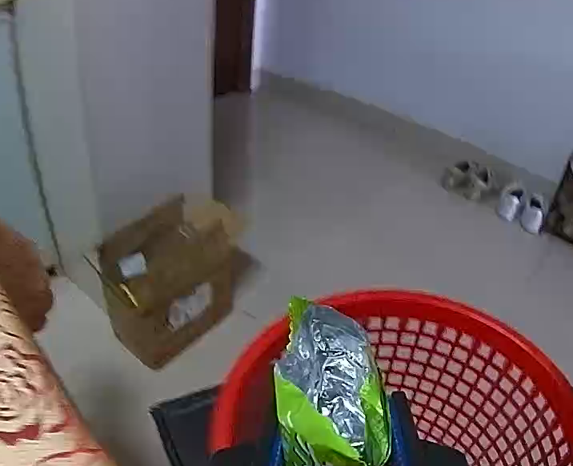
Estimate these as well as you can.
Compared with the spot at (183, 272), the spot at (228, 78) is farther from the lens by 1.273 meters.
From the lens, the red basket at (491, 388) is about 0.287 meters away.
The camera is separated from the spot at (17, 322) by 0.254 meters.
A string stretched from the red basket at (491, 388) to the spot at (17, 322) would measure 0.296 meters.
